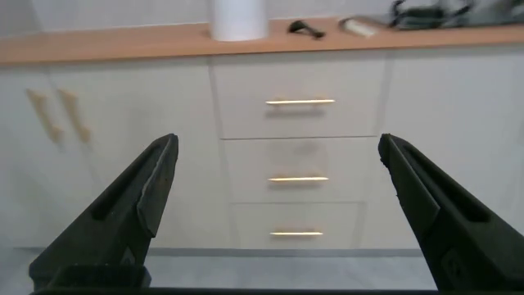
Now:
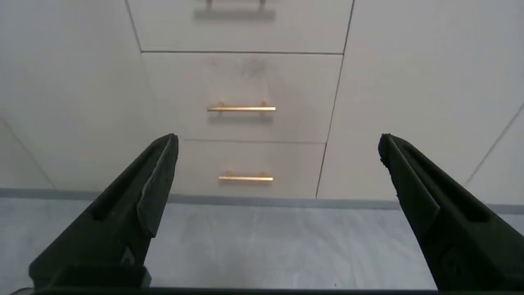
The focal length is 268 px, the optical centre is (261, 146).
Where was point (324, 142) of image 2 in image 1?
[362, 202]
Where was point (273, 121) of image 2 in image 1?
[322, 187]
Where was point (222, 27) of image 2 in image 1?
[286, 124]
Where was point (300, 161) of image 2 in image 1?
[342, 217]
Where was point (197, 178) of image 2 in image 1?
[253, 234]
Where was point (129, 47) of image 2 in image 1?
[214, 139]
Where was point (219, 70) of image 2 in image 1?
[281, 152]
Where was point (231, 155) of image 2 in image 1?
[284, 214]
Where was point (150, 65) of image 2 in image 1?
[228, 151]
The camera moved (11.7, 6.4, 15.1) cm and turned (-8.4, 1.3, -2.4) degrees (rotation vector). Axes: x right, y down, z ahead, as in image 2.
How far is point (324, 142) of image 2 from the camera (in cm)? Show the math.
Match in image 1: (362, 202)
Lens distortion: small
Corrected for the turn = (362, 202) rotated by (8.4, -1.3, 2.4) degrees = (352, 166)
Parallax in x = 352 - 324 = 28 px
Pixels from centre = 352 - 261 = 91 px
Depth = (focal length * move right - pixels from centre * move ahead) / parallax = (268 * 11.7 - 91 * 15.1) / 28 = (3135.6 - 1374.1) / 28 = 1761.5 / 28 = 62.9 cm
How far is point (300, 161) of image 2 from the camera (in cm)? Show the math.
Match in image 1: (342, 217)
Lens distortion: small
Corrected for the turn = (342, 217) rotated by (8.4, -1.3, 2.4) degrees = (331, 179)
Parallax in x = 331 - 300 = 31 px
Pixels from centre = 331 - 261 = 70 px
Depth = (focal length * move right - pixels from centre * move ahead) / parallax = (268 * 11.7 - 70 * 15.1) / 31 = (3135.6 - 1057) / 31 = 2078.6 / 31 = 67.1 cm
